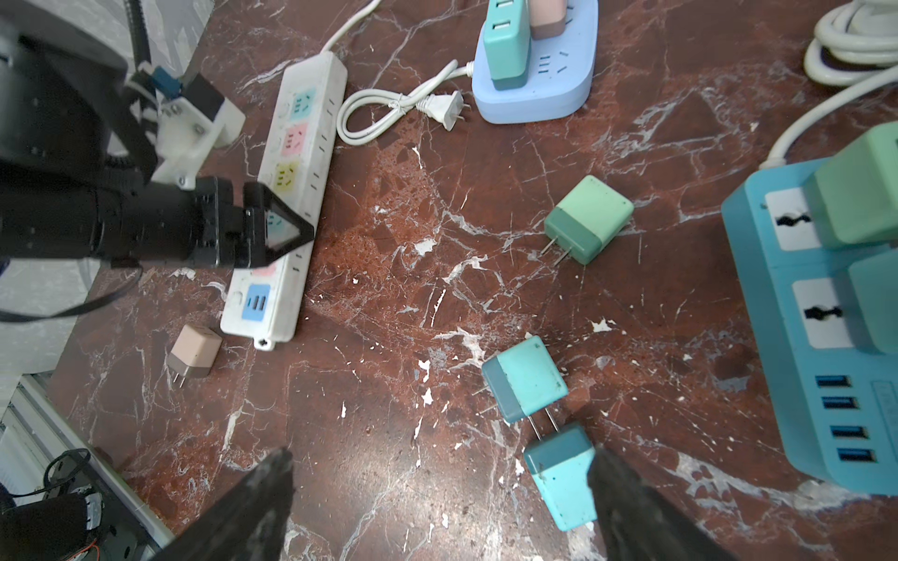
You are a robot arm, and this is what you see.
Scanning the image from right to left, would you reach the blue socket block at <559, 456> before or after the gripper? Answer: before
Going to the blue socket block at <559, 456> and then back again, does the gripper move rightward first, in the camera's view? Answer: yes
